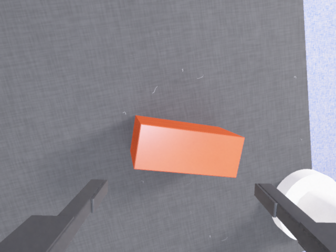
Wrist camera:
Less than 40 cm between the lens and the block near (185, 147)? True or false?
True
